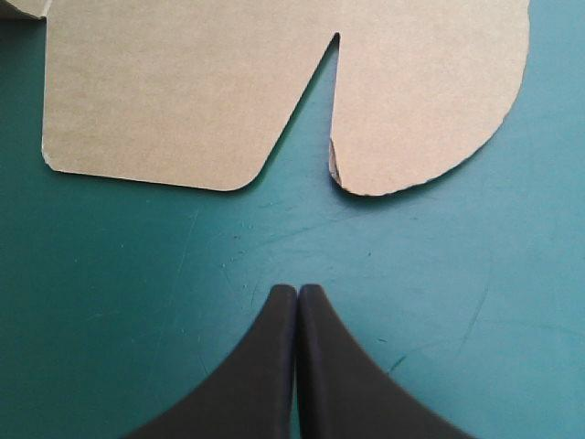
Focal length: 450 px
**Estimate the distance between the camera and the point at (197, 333).**
About 206 mm.

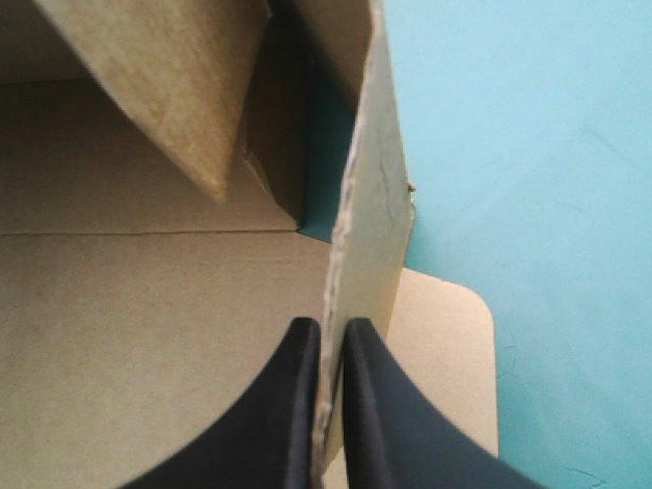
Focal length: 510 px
**Estimate the distance between the camera and the point at (72, 179).**
About 292 mm.

